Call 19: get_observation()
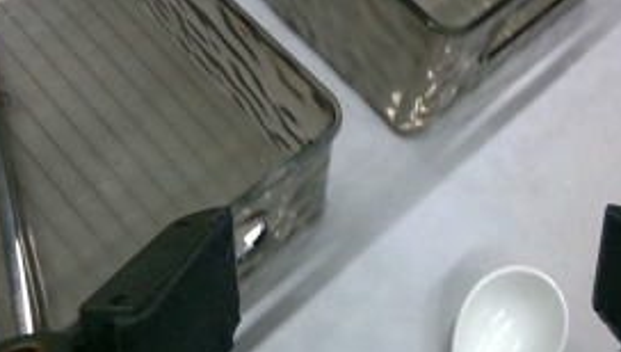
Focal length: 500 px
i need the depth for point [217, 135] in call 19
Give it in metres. 0.228 meters
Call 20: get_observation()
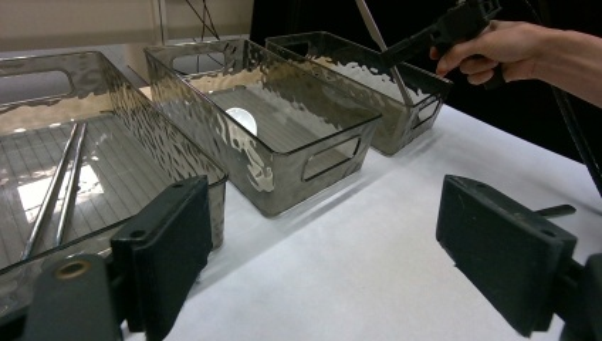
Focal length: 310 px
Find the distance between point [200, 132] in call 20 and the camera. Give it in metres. 0.332 meters
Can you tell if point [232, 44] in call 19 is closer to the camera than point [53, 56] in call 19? Yes
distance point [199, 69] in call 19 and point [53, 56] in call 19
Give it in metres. 0.065 meters
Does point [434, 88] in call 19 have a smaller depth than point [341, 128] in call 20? Yes
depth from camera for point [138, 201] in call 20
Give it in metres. 0.280 meters
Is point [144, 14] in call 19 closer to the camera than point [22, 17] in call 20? Yes
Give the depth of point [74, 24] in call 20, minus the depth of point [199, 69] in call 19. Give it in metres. 0.967 meters
